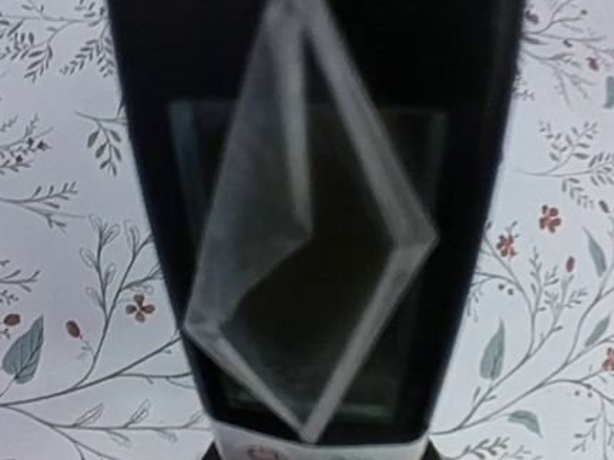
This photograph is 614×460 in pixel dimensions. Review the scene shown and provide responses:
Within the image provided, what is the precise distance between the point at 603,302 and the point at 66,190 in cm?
29.9

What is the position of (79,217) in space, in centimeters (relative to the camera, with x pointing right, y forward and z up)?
(-10.6, 20.9, 0.5)

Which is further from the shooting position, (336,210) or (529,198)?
(529,198)

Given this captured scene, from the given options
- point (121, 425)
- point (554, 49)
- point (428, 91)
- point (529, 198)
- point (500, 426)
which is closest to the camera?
point (428, 91)

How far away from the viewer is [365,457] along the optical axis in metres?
0.056

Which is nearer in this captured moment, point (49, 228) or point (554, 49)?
point (49, 228)

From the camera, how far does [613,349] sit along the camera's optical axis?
0.812 feet

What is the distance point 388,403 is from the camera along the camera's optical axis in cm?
4.8

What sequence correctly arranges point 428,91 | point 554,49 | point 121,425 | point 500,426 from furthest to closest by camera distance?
1. point 554,49
2. point 500,426
3. point 121,425
4. point 428,91

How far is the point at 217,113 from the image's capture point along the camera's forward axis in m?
0.035

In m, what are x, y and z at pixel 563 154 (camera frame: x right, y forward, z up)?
(0.156, 0.265, 0.044)

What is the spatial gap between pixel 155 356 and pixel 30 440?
0.247 ft

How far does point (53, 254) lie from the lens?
203 millimetres

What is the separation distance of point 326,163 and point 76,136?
8.51 inches

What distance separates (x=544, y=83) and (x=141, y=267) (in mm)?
257

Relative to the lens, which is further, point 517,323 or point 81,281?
point 517,323

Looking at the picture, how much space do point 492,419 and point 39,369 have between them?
221 mm

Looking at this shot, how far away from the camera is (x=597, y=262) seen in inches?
10.06

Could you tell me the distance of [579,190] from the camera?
262 mm

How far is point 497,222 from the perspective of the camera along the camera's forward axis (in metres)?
0.247

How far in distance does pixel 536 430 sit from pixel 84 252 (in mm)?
247

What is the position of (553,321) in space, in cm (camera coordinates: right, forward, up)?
(13.6, 24.3, -5.2)

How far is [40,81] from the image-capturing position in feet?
0.709
